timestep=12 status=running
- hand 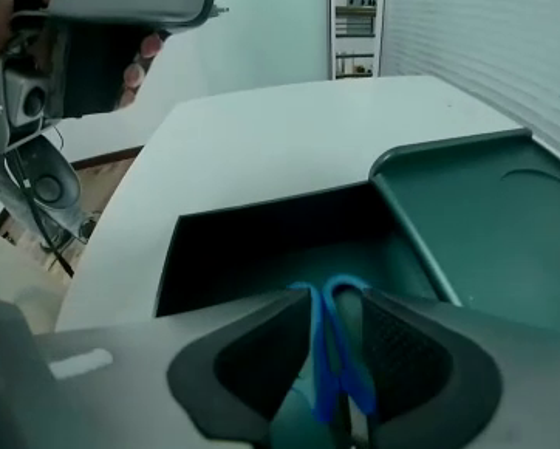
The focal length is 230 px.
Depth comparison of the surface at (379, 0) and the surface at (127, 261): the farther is the surface at (379, 0).
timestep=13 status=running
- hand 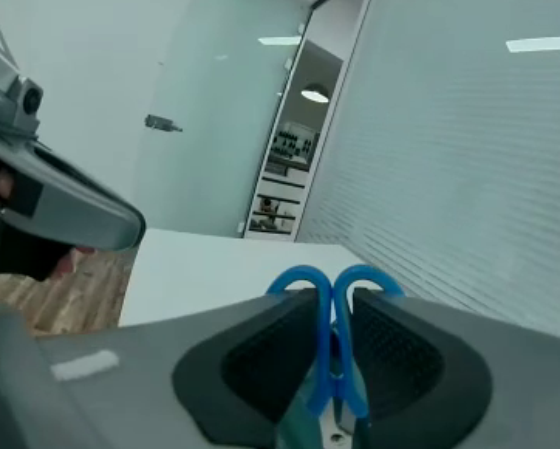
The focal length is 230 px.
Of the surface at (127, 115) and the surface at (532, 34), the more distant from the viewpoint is the surface at (127, 115).
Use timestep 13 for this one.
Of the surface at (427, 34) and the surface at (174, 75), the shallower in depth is the surface at (427, 34).
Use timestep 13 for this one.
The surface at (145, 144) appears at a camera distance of 149.1 centimetres.
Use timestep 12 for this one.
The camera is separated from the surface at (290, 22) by 123.6 centimetres.
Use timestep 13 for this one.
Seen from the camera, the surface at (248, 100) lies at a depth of 169.5 centimetres.
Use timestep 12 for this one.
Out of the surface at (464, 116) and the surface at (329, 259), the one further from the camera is the surface at (464, 116).
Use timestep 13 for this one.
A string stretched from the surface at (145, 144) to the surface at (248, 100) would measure 82.0 centimetres.
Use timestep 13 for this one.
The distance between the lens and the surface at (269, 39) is 153.4 centimetres.
